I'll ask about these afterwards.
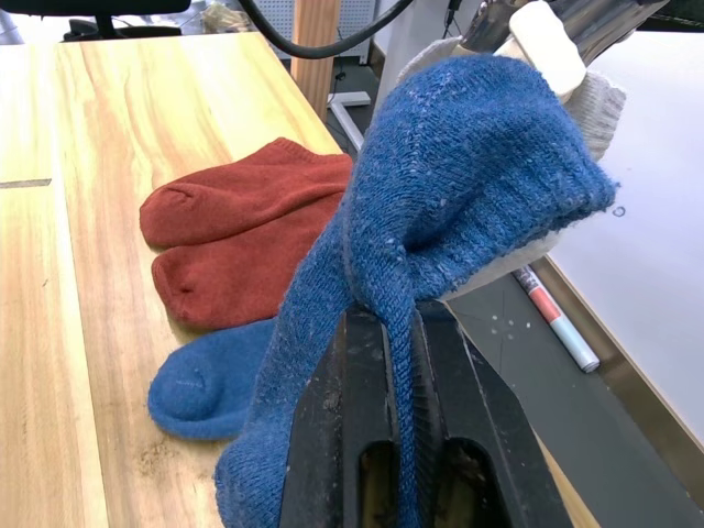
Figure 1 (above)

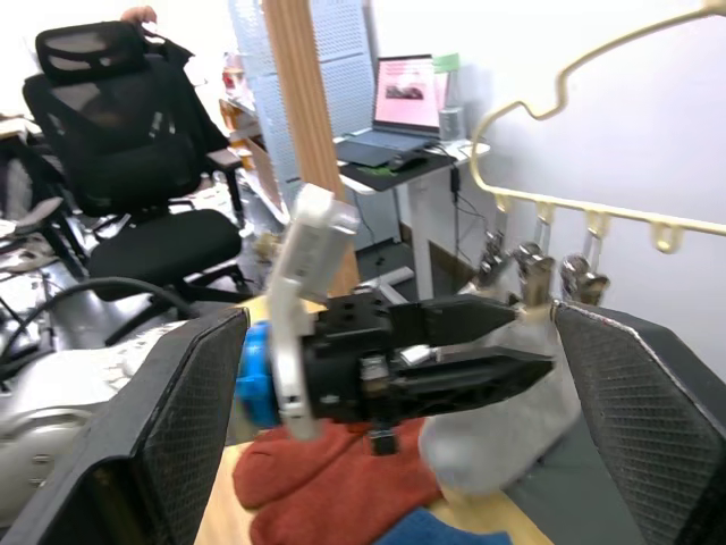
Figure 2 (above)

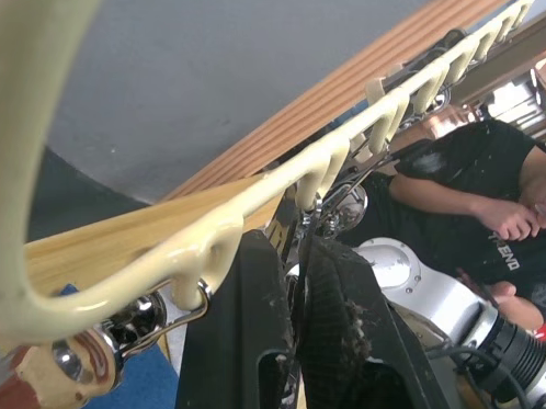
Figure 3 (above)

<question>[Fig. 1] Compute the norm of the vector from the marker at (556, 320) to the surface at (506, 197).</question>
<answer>1151 millimeters</answer>
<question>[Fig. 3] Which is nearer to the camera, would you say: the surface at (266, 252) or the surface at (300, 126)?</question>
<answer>the surface at (266, 252)</answer>
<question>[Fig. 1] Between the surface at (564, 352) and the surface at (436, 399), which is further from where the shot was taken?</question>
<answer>the surface at (564, 352)</answer>
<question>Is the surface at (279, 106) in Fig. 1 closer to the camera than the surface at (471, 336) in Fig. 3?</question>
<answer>nope</answer>
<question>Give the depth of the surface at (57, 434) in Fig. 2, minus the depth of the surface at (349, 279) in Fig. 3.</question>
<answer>126 millimeters</answer>
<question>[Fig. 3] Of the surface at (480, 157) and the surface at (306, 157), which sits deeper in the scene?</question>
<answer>the surface at (480, 157)</answer>
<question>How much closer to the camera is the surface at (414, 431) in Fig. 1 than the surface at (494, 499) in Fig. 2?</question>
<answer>289 millimeters</answer>
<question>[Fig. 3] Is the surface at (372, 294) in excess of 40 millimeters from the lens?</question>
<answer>yep</answer>
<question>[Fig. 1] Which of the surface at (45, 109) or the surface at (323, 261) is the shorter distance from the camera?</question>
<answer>the surface at (323, 261)</answer>
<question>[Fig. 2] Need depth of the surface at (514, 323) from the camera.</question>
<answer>250 millimeters</answer>
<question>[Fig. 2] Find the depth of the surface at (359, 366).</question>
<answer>205 millimeters</answer>
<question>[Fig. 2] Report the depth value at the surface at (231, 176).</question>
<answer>1508 millimeters</answer>
